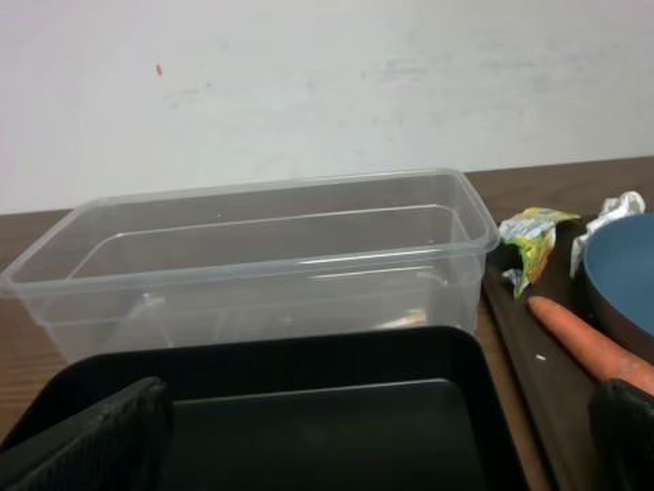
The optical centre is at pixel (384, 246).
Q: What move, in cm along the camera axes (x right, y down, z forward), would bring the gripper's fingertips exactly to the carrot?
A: (14.6, 4.1, 18.9)
